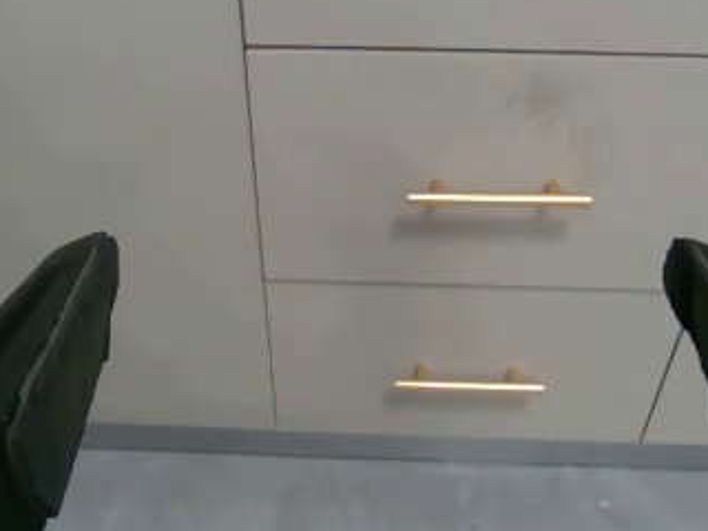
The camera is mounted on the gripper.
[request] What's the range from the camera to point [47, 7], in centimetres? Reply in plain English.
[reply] Seen from the camera, point [47, 7] lies at a depth of 53.8 centimetres.
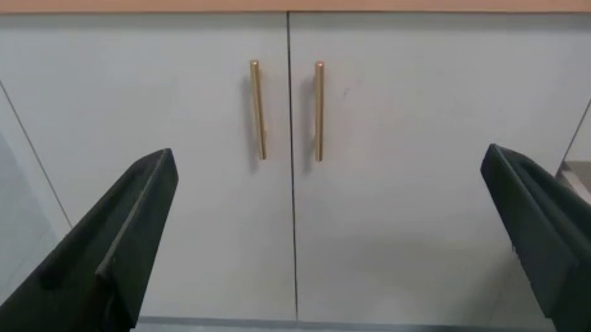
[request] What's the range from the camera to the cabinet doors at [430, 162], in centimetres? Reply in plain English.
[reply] Seen from the camera, the cabinet doors at [430, 162] lies at a depth of 60.6 centimetres.
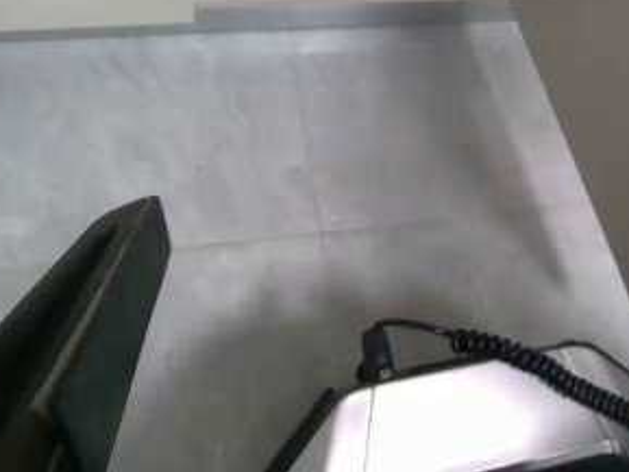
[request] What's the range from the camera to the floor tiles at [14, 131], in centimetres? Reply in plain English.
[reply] Seen from the camera, the floor tiles at [14, 131] lies at a depth of 80.1 centimetres.
